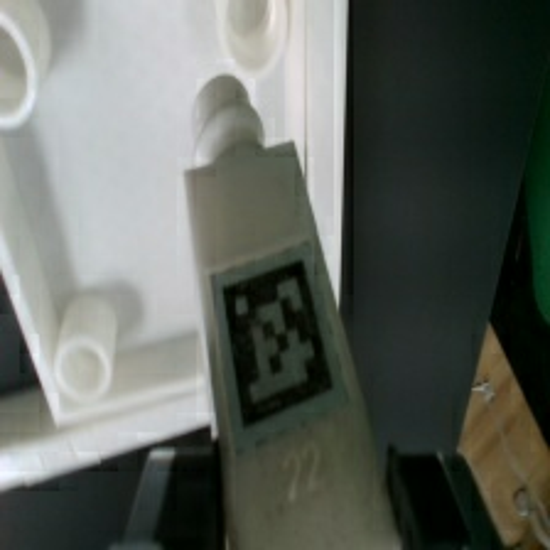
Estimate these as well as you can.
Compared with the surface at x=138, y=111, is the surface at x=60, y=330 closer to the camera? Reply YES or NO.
NO
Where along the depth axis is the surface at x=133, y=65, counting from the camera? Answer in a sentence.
Seen from the camera, the surface at x=133, y=65 lies at a depth of 0.206 meters.
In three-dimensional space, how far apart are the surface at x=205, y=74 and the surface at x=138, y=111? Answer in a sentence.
Measured point to point, the surface at x=205, y=74 and the surface at x=138, y=111 are 0.038 meters apart.
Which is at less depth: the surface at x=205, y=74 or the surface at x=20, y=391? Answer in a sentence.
The surface at x=205, y=74 and the surface at x=20, y=391 differ in depth, and the closer of them is the surface at x=205, y=74.
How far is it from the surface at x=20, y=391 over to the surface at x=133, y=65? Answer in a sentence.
Measured point to point, the surface at x=20, y=391 and the surface at x=133, y=65 are 0.164 meters apart.
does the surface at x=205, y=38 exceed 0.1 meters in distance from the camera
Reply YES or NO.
YES
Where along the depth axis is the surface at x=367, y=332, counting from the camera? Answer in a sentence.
The surface at x=367, y=332 is at a depth of 0.320 meters.
